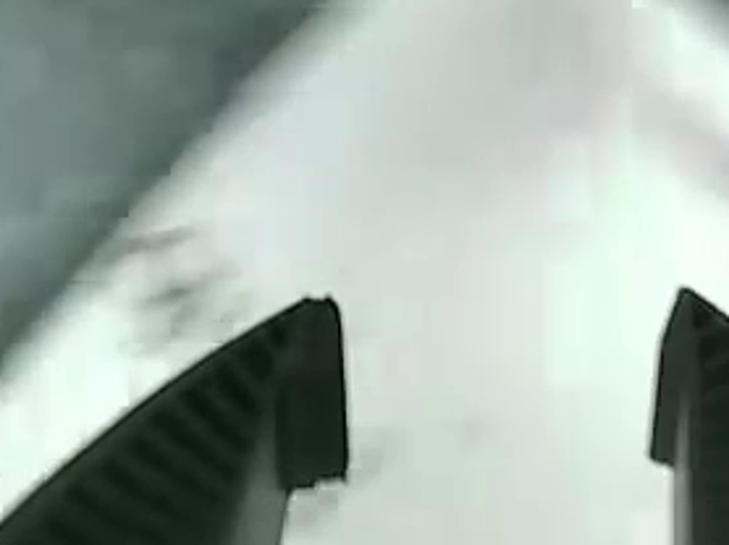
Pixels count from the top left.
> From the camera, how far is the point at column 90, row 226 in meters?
0.175 m.
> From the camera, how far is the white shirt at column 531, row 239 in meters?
0.171 m.
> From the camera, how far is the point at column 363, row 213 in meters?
0.172 m.
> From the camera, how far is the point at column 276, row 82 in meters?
0.166 m.
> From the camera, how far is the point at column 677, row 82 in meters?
0.163 m.
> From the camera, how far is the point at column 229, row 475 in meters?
0.108 m.
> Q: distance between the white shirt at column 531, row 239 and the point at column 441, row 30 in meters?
0.033 m.
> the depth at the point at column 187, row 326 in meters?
0.179 m.
